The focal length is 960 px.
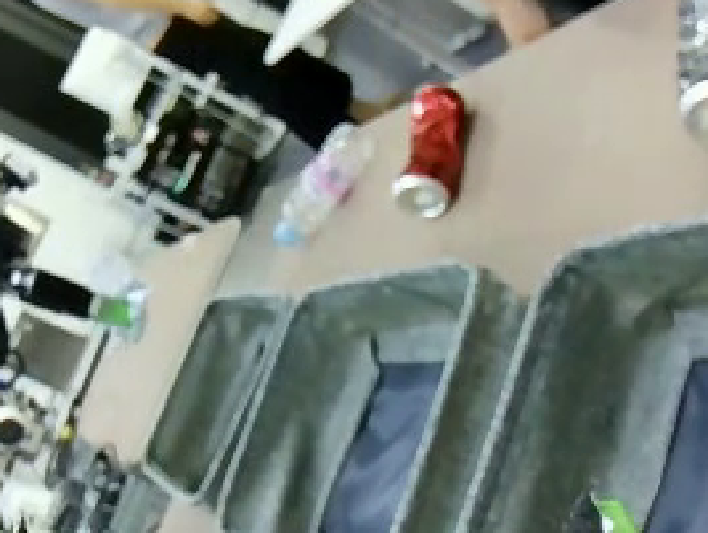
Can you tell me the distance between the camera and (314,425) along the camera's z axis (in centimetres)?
81.4

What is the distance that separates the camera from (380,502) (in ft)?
2.34

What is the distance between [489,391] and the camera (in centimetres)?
55.9

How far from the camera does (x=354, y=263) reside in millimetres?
1017

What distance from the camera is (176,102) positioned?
5.88 meters

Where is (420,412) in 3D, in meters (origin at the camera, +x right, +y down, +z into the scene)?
(0.051, 0.109, 0.723)

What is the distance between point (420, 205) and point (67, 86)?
564.6cm

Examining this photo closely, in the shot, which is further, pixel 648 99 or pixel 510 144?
pixel 510 144

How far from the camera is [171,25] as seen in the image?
3584mm

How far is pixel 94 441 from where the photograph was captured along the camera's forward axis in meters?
2.40

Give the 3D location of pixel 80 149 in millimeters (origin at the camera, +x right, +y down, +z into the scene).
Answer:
(-1842, -800, 6385)

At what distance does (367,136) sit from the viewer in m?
1.15

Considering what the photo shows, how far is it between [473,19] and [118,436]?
6.649ft

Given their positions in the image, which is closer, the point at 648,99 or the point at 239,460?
the point at 648,99

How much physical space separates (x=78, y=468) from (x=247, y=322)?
1492 millimetres

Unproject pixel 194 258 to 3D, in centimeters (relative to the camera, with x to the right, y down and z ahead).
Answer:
(-38.3, -2.0, 232.7)

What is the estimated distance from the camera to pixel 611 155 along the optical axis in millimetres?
658

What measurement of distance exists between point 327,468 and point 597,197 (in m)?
0.32

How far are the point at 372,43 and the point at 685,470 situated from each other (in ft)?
11.88

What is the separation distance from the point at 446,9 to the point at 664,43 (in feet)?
9.34
